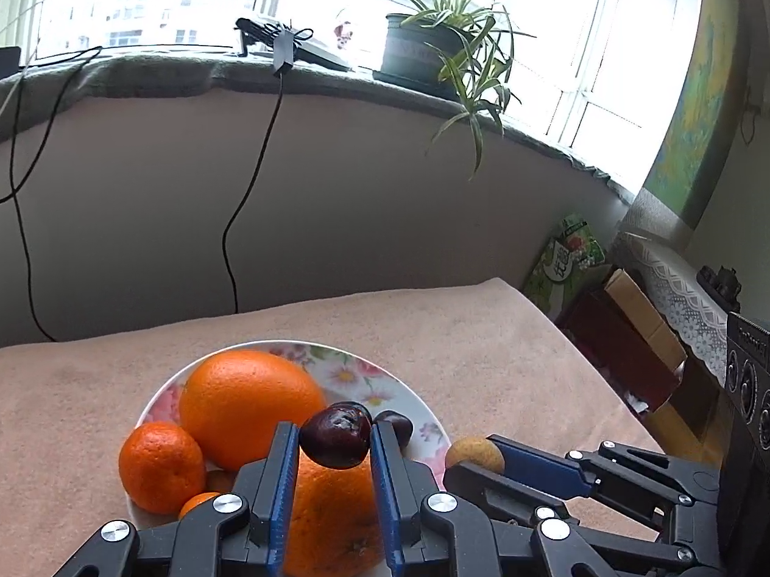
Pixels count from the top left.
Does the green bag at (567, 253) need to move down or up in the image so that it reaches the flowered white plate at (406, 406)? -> down
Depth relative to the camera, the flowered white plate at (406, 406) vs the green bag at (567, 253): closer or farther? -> closer
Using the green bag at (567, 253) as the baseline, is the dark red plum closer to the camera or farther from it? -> closer
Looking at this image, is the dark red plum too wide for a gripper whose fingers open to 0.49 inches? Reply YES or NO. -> YES
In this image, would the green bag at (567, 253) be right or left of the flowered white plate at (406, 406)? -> right
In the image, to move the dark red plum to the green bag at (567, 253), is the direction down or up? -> up
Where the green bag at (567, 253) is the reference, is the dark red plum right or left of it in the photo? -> left
